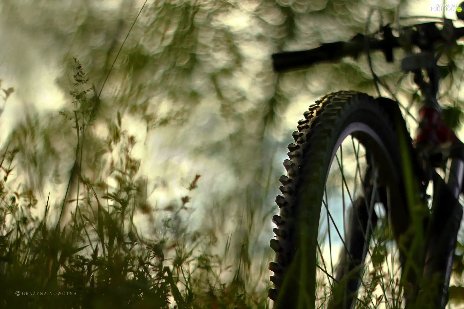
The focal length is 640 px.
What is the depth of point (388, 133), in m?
1.04
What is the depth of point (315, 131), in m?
0.90
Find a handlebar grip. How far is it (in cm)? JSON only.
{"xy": [306, 56], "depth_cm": 107.2}
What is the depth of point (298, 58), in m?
1.08
